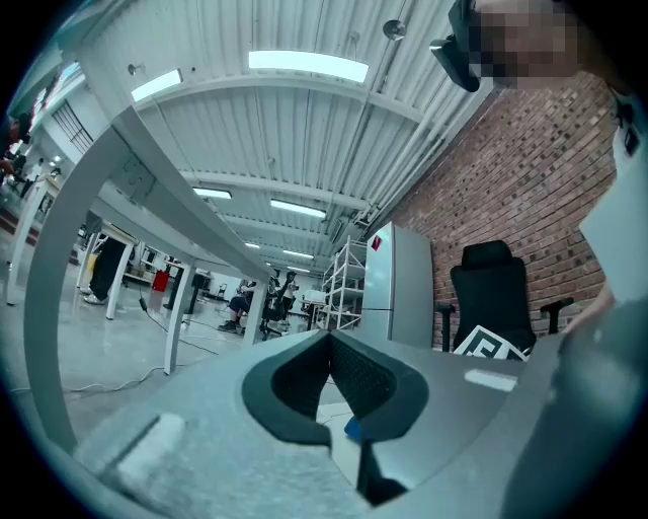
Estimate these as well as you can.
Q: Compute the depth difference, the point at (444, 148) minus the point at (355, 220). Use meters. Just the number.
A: -1.88
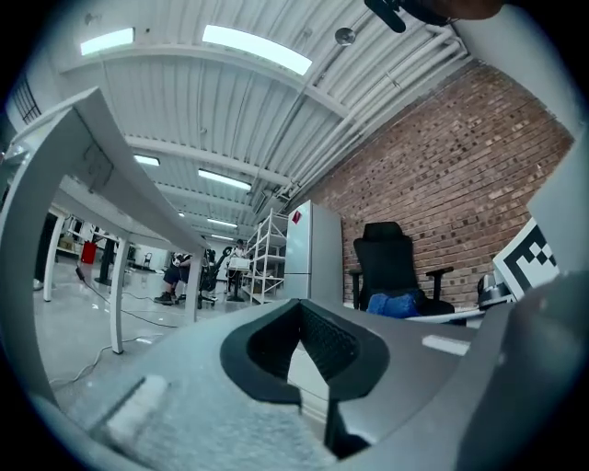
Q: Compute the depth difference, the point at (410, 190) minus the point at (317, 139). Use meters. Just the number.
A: -1.08
